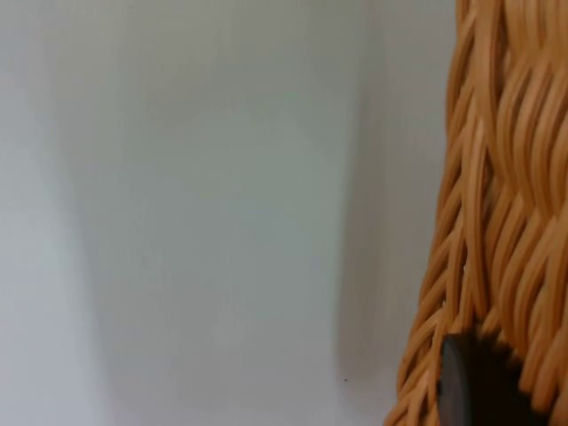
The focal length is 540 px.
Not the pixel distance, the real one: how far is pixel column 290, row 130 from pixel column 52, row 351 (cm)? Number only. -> 12.4
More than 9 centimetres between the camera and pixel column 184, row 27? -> Yes
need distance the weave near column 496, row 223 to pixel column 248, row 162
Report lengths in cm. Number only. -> 11.2
